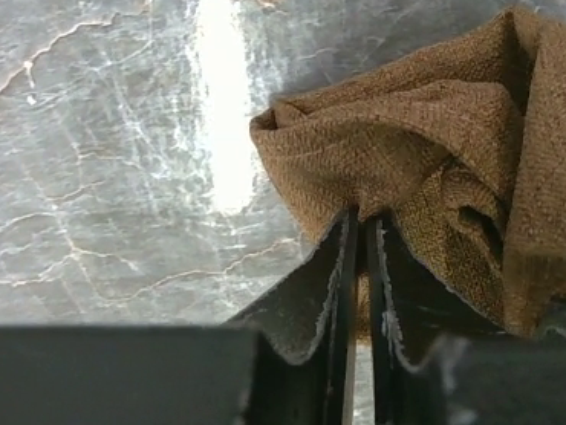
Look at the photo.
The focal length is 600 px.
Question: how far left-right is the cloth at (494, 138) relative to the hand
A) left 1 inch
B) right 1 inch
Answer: B) right 1 inch

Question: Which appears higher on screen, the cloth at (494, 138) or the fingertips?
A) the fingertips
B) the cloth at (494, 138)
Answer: B) the cloth at (494, 138)

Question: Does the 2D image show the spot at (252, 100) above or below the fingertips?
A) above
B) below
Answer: A) above

